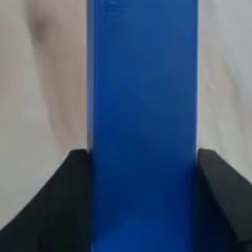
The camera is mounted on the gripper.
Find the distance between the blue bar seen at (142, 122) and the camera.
The camera is 0.099 metres from the blue bar seen at (142, 122).
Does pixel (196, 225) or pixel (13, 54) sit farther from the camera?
Pixel (13, 54), it's more distant.
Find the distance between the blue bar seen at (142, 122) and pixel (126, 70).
0.012 metres or so.
